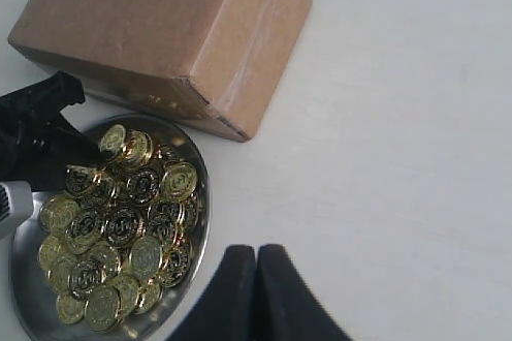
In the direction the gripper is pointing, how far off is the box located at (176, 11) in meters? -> Approx. 0.260 metres
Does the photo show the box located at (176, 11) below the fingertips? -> No
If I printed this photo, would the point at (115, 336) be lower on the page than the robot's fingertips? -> Yes
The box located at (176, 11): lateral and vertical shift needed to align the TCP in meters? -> Left 0.050 metres; up 0.033 metres
